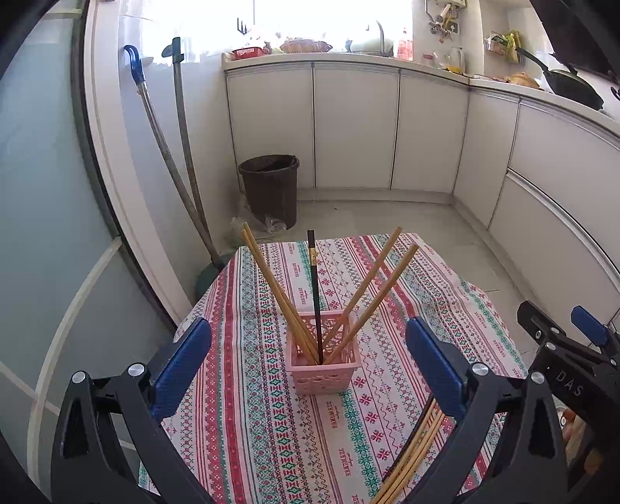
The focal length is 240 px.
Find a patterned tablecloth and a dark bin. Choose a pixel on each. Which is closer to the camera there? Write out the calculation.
Patterned tablecloth: pixel (271, 426), depth ≈ 24.5 cm
Dark bin: pixel (271, 186), depth ≈ 89.4 cm
Comparison: 24.5 < 89.4
Closer to the camera: patterned tablecloth
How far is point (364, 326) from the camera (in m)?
0.37
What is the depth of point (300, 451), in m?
0.22
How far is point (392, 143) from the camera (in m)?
1.03
